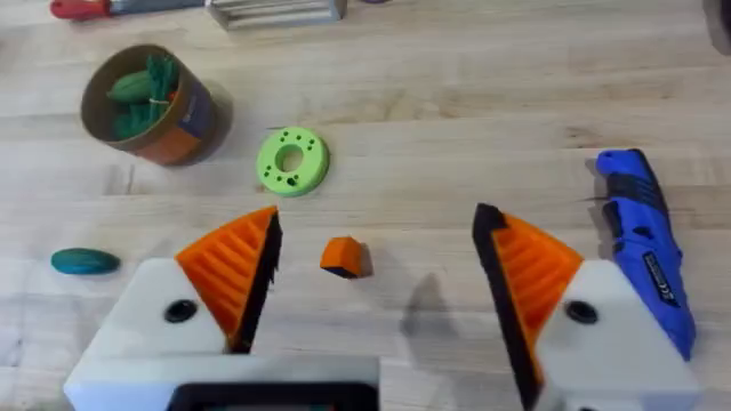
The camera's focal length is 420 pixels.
Need to know the nearer one: the bucket or the small dark screw seen at (181, 309).
The small dark screw
What distance is the lime-green disc from the camera at? Roughly is fine.
About 20in
Do you know how wide the lime-green disc is? Roughly is fine.
About 4in
If you measured straight from the bucket seen at (178, 136) to the lime-green disc seen at (290, 183) with a ruler, what would you get? Roughly is fine.
About 6in
